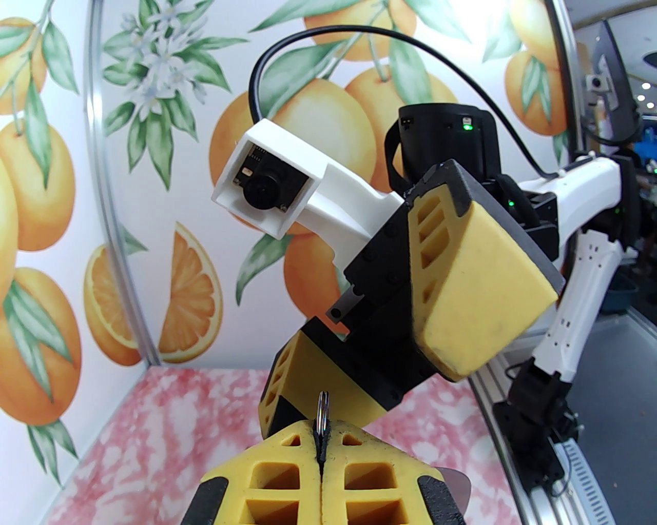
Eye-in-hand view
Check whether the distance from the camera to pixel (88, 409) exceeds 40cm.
yes

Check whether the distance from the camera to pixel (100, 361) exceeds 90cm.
no

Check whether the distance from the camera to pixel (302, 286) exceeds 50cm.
yes

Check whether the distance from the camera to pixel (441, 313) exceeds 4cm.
yes

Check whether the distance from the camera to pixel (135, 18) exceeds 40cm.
yes

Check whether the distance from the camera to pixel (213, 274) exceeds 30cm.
yes

